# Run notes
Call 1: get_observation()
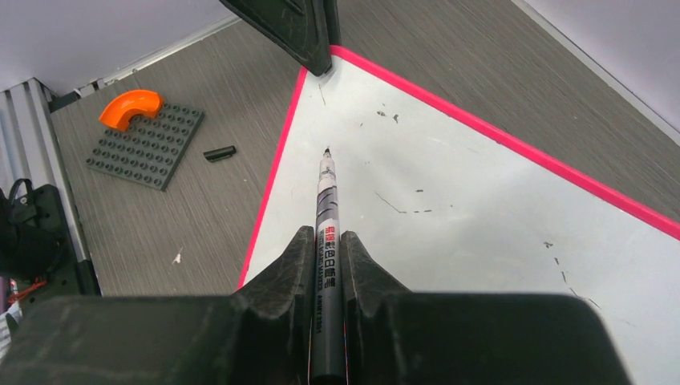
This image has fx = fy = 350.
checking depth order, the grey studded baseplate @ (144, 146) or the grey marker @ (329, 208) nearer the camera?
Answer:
the grey marker
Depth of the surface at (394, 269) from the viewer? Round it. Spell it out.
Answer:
twenty-four centimetres
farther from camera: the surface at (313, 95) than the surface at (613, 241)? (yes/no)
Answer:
yes
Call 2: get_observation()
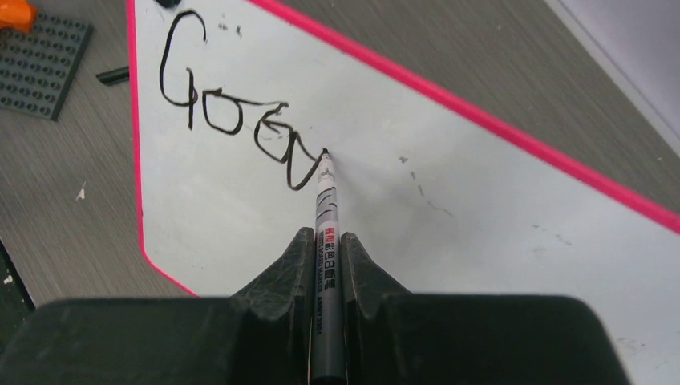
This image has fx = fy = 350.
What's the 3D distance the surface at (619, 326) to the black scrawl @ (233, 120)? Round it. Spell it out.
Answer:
twenty-four centimetres
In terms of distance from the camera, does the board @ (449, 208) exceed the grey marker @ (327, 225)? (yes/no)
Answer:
yes
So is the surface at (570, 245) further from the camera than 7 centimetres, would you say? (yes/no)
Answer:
yes
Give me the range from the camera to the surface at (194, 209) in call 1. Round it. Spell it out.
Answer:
forty-five centimetres
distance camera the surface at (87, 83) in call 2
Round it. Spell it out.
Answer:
forty-two centimetres
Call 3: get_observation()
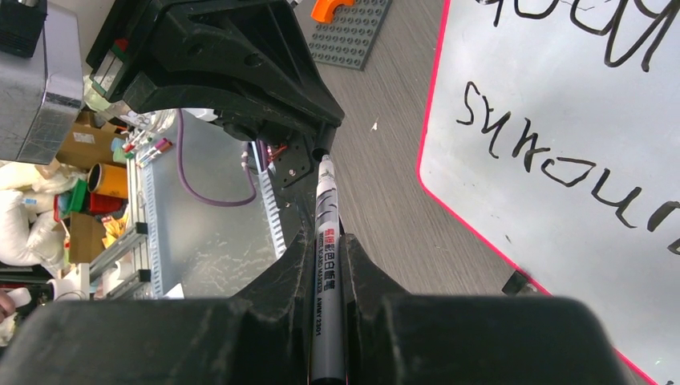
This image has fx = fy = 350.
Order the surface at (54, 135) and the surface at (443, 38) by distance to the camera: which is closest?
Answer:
the surface at (54, 135)
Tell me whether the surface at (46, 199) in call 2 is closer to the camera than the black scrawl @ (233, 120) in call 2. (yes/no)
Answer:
no
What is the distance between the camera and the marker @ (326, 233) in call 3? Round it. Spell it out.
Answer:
fourteen centimetres
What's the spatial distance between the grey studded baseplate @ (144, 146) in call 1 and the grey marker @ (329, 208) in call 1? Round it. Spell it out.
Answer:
forty-three centimetres
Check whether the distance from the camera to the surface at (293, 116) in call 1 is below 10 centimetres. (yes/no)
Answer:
no
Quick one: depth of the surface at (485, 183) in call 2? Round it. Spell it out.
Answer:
seventeen centimetres
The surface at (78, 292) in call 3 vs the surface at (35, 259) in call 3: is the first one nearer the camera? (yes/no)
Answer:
yes
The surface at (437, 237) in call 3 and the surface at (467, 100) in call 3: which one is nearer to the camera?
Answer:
the surface at (467, 100) in call 3
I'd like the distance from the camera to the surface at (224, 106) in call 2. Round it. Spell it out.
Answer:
twenty-one centimetres
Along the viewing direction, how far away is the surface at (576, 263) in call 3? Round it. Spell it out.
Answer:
twenty-eight centimetres
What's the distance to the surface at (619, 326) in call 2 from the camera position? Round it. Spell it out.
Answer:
eighteen centimetres
